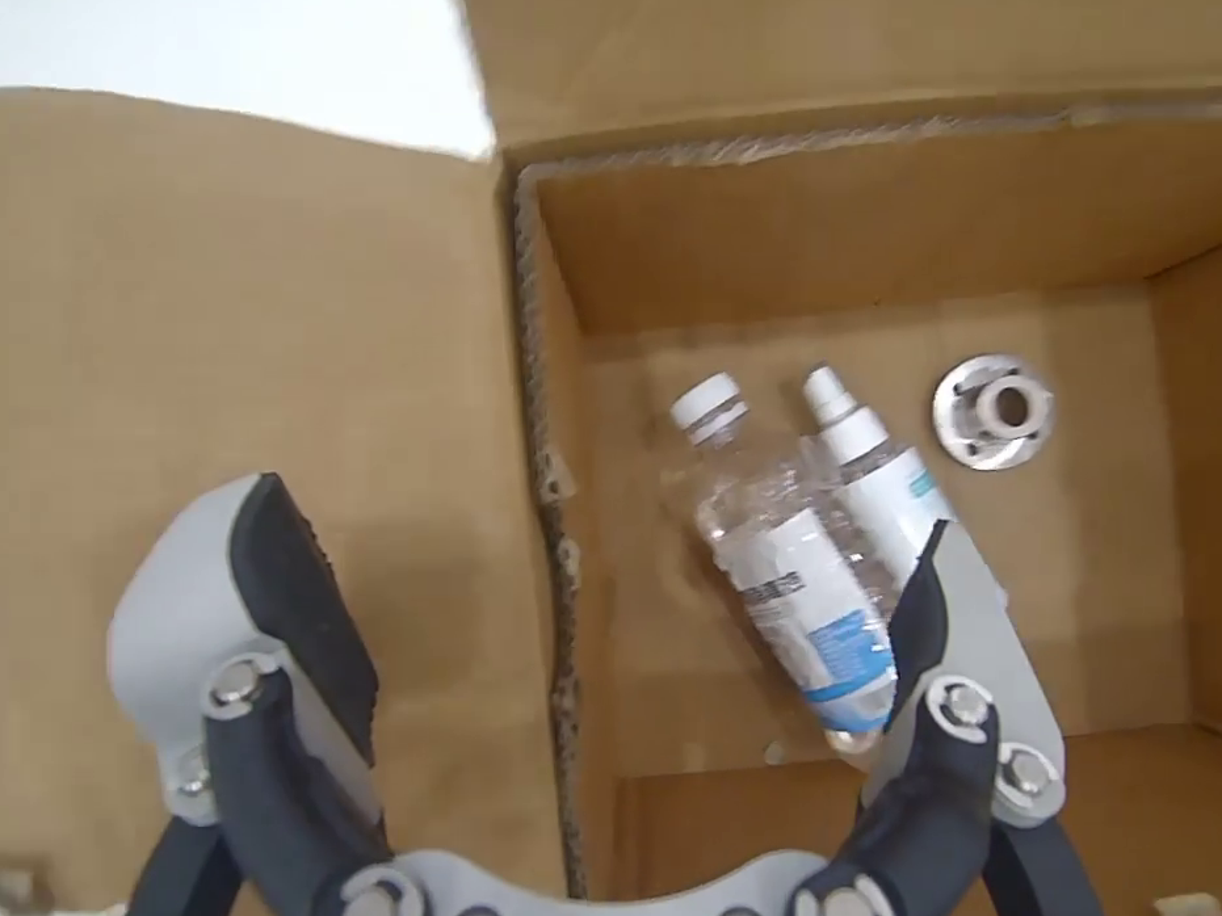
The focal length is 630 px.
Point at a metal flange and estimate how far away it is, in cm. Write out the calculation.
Location: (990, 411)
Edge pixels: (949, 371), (1033, 455)
Apparent size = sqrt((1033 - 949)^2 + (455 - 371)^2) = 119 px
Real size ≈ 5.9 cm
Distance from the camera = focal length * real size / apparent size = 630 * 5.9 / 119 = 31.2 cm
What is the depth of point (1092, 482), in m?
0.31
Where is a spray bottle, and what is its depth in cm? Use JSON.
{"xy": [868, 461], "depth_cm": 28.2}
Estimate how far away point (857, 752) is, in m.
0.26
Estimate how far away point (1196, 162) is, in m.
0.19
